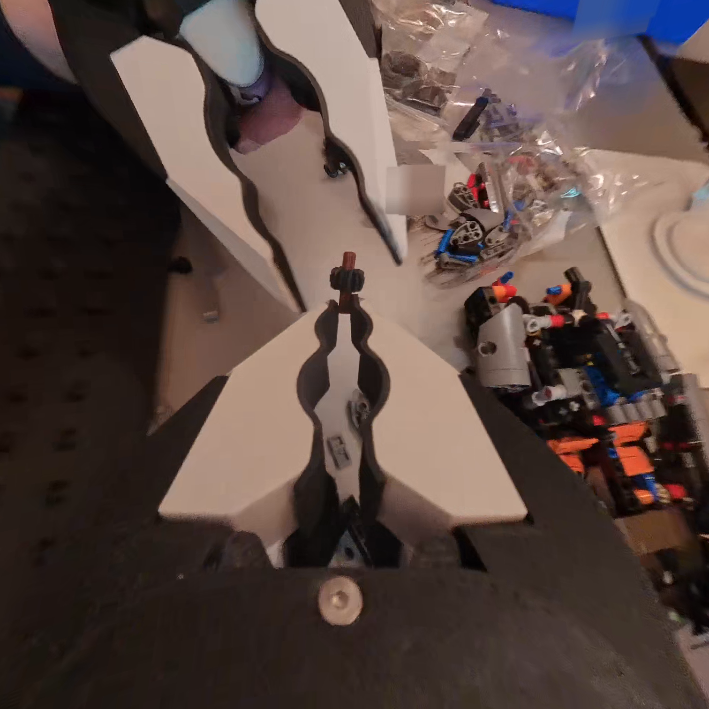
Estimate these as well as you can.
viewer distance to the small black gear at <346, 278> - 6 inches
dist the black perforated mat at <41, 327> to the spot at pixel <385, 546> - 8 inches
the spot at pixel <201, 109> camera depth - 5 inches
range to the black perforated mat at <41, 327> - 7 inches
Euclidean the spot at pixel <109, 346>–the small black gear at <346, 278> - 5 inches
